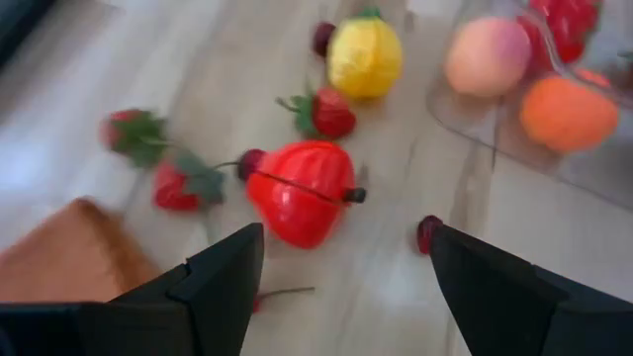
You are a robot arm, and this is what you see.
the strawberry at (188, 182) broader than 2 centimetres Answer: yes
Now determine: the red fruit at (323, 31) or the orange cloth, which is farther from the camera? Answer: That's the red fruit.
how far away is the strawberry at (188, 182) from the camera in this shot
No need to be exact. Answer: Approximately 18 centimetres.
